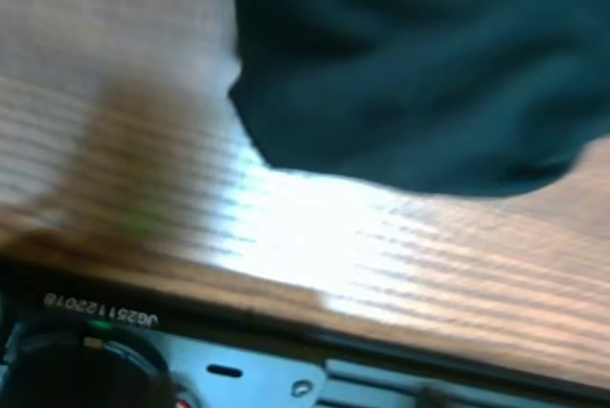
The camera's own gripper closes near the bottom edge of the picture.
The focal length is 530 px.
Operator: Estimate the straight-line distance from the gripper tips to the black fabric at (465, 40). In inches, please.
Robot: 5.0 in
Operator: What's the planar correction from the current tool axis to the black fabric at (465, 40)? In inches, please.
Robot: 2.1 in to the right, 1.8 in up
